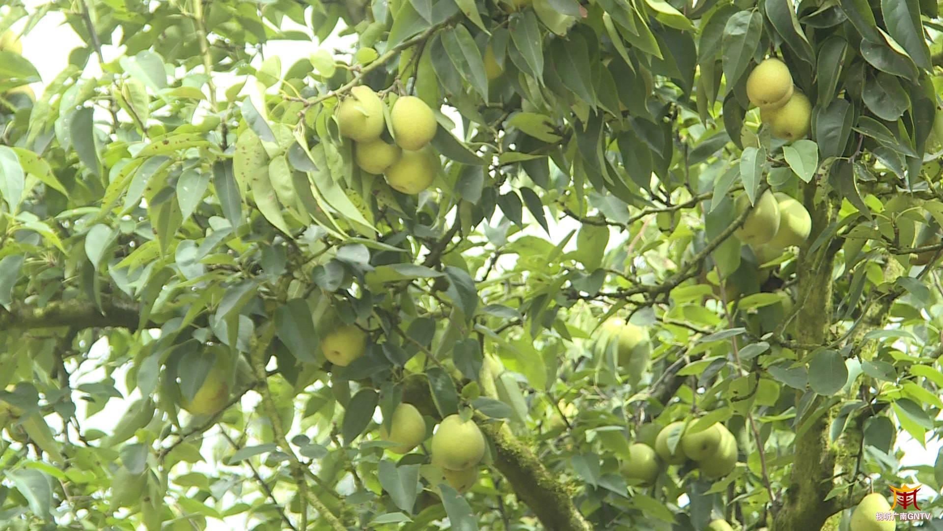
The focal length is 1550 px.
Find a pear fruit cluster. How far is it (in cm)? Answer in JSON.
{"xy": [405, 132], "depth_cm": 185.2}
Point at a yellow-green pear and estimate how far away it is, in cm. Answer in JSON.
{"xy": [361, 114], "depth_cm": 183.1}
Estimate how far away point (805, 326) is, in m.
2.441
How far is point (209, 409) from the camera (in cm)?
220.2
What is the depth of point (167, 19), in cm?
240.8
